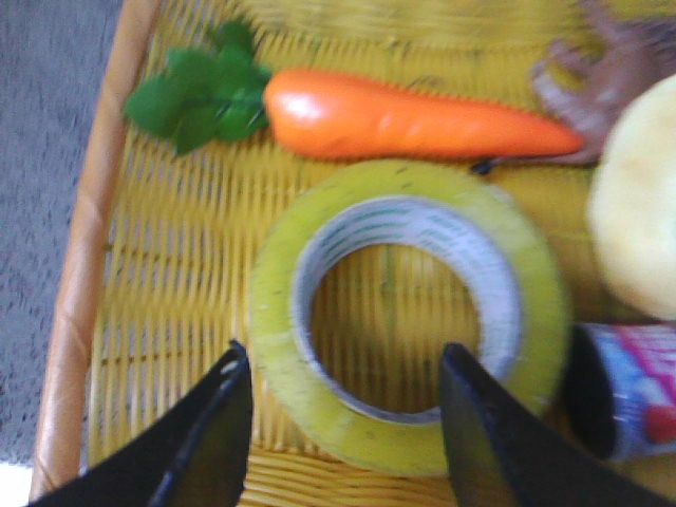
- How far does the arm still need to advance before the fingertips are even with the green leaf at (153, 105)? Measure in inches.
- 4.8 in.
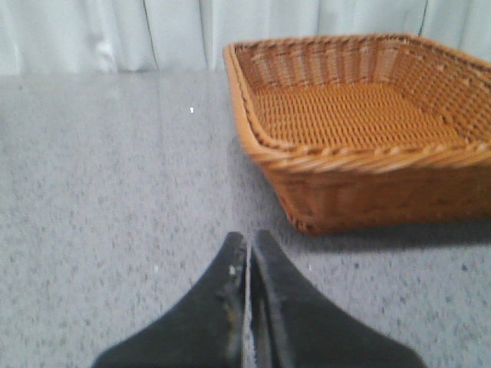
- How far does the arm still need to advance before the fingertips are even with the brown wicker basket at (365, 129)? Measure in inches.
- 9.9 in.
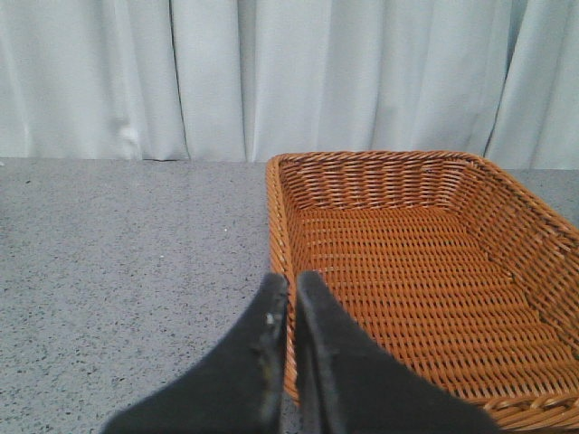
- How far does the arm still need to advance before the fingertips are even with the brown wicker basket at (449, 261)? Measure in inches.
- 10.1 in.
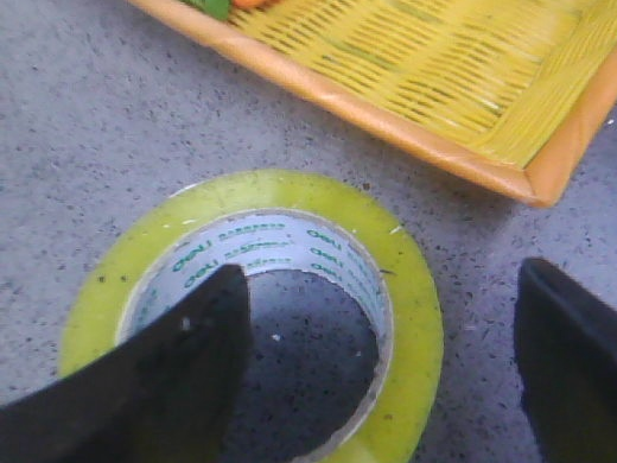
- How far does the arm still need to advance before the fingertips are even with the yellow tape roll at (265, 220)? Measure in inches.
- 3.1 in.
